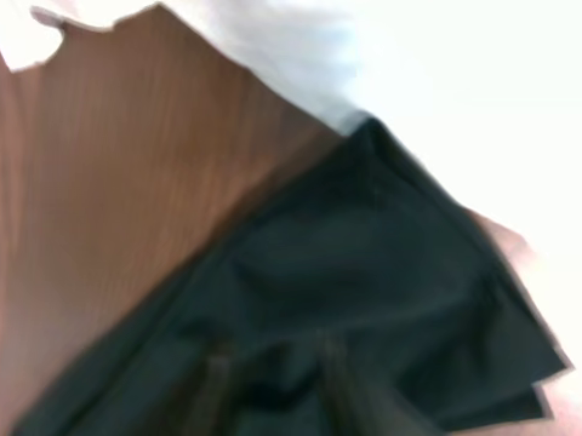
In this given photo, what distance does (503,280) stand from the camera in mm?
155

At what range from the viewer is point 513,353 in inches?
6.27

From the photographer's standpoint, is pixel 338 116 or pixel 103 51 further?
pixel 103 51

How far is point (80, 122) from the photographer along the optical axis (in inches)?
8.37

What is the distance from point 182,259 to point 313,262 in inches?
2.97

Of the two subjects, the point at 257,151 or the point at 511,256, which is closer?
the point at 511,256

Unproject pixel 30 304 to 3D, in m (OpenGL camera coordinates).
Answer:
(-0.187, -0.062, -0.273)

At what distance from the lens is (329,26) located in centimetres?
14.0

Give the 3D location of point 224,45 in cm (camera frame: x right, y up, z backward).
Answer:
(-2.7, 7.0, -15.8)

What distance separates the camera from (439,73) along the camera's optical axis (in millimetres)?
136

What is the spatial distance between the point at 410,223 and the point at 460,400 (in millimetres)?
80

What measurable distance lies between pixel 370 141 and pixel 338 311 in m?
0.077

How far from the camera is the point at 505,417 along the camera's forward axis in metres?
0.167

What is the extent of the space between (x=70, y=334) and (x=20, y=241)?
73mm

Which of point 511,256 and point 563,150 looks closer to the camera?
point 563,150

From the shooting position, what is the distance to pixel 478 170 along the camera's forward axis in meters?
0.145

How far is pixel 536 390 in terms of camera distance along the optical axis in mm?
161

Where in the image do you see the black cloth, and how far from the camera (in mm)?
(351,253), 175 mm
